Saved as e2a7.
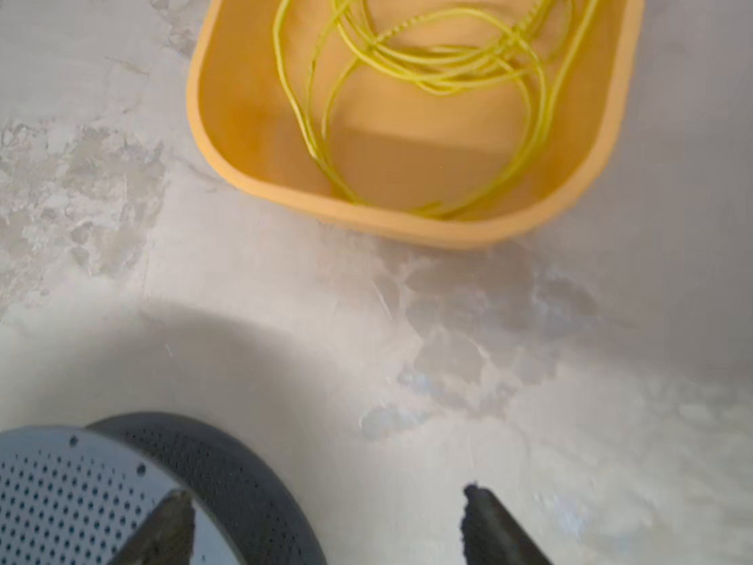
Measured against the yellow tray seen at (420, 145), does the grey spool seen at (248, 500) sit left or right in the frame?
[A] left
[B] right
A
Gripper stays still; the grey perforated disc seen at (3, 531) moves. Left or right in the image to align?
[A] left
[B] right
B
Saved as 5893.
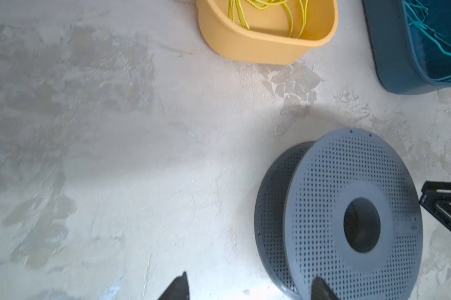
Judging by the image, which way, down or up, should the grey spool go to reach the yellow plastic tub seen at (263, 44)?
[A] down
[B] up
B
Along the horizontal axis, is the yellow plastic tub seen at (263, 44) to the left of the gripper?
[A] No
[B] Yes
A
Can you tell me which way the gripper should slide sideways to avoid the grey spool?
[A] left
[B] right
A
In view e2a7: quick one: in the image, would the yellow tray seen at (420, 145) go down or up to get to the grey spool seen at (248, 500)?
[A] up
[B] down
B
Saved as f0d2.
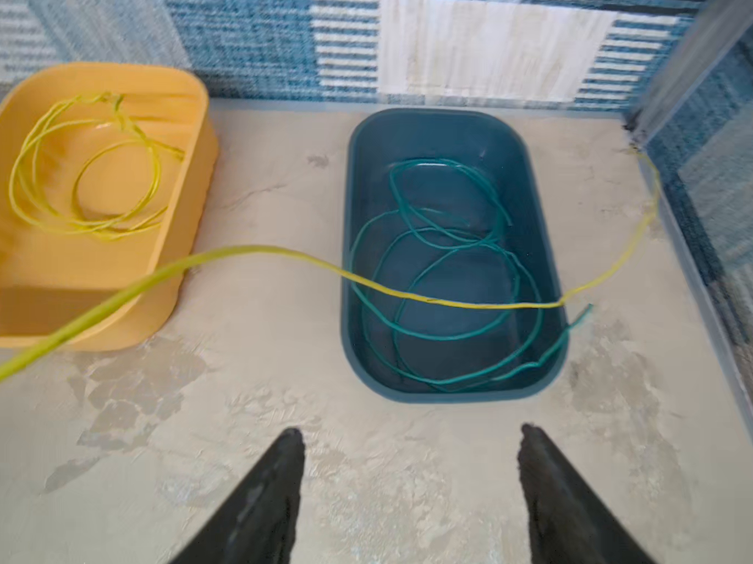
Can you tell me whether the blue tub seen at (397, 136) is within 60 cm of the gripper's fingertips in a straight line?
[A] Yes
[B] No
A
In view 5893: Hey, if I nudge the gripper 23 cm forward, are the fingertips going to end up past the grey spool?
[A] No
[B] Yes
B
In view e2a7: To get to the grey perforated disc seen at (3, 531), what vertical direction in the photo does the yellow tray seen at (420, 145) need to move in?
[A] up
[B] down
B
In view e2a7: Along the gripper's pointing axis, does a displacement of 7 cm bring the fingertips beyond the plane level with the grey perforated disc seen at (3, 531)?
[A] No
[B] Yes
B
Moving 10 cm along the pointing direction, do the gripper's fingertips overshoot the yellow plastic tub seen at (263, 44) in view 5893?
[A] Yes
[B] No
B
